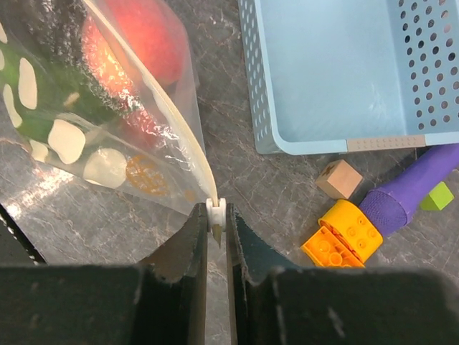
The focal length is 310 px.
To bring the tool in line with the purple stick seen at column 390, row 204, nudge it right.
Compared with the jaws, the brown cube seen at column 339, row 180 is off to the right.
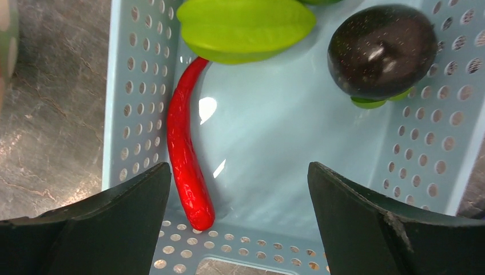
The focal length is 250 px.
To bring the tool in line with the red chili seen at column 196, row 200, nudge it left.
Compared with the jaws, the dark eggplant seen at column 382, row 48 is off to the right.
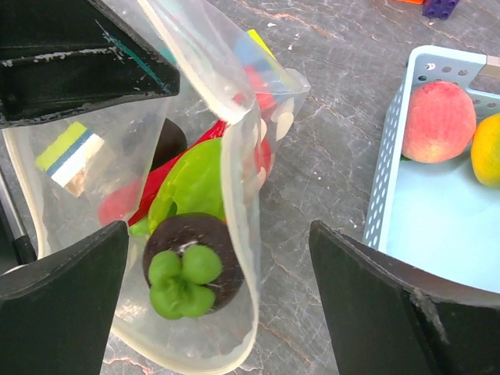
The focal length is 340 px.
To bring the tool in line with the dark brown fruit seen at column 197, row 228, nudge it left.
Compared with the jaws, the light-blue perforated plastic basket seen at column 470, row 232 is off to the right.
